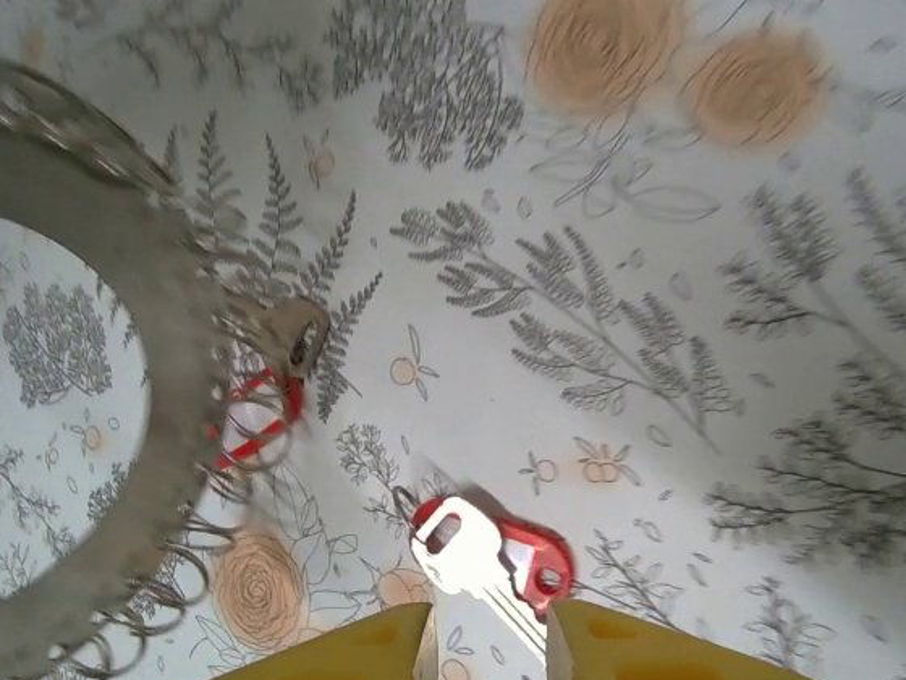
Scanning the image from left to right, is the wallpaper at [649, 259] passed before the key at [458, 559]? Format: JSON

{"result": "no"}

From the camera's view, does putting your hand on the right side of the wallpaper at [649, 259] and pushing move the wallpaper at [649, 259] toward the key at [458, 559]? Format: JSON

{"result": "yes"}

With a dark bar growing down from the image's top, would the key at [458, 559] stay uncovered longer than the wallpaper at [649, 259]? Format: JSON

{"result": "yes"}

